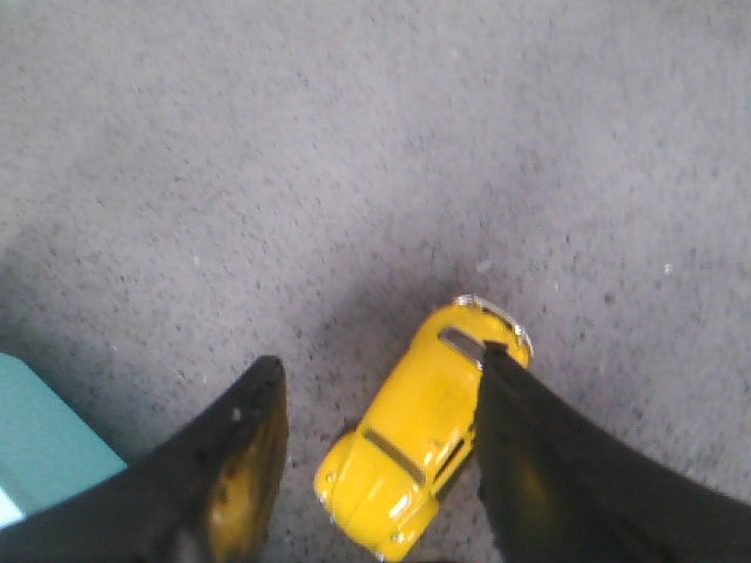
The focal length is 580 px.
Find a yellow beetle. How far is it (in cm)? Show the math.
Position in the image: (381, 477)
Edges: (346, 532), (506, 314)
Size in the image = sqrt((506 - 346)^2 + (532 - 314)^2) = 270 px
Real size: about 10.8 cm
Distance from the camera = focal length * real size / size in the image = 580 * 10.8 / 270 = 23.2 cm
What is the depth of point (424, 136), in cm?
28.9
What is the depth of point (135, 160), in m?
0.313
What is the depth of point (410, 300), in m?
0.264
